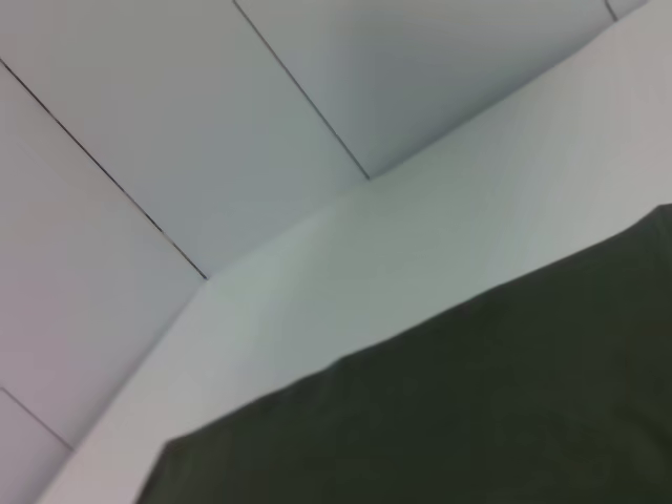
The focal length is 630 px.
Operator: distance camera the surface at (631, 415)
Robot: 31 cm
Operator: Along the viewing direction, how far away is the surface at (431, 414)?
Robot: 42 cm
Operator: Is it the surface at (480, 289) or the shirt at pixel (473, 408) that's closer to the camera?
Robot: The shirt at pixel (473, 408)
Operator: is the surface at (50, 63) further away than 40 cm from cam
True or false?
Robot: True
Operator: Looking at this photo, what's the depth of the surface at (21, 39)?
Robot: 103 cm
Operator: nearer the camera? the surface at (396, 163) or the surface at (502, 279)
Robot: The surface at (502, 279)
